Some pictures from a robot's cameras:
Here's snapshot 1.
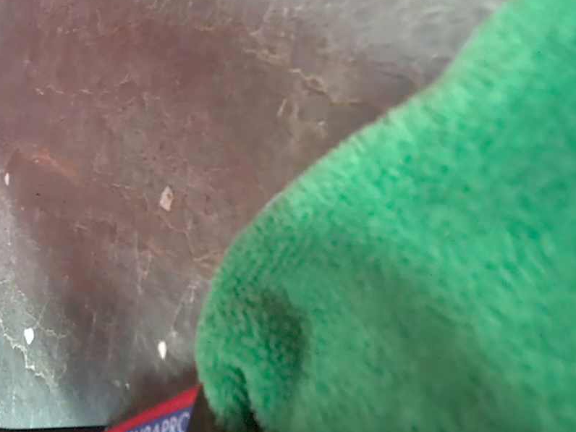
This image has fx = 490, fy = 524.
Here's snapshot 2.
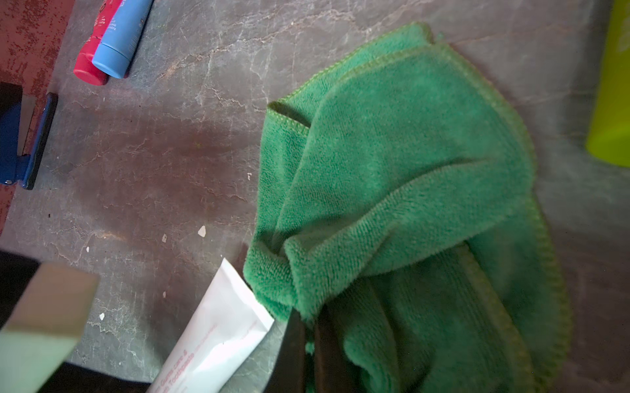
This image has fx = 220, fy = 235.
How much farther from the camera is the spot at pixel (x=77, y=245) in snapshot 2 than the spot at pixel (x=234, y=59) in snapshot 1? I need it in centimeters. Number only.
13.0
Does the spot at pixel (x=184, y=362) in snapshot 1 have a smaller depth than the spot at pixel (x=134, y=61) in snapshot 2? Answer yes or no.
yes
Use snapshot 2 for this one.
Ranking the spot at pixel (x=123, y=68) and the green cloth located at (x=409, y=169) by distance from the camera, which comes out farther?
spot at pixel (x=123, y=68)
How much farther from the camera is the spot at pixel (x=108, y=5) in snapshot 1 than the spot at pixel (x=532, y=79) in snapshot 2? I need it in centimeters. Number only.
8.6
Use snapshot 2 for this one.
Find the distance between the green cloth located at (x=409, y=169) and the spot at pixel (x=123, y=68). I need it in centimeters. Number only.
33.9
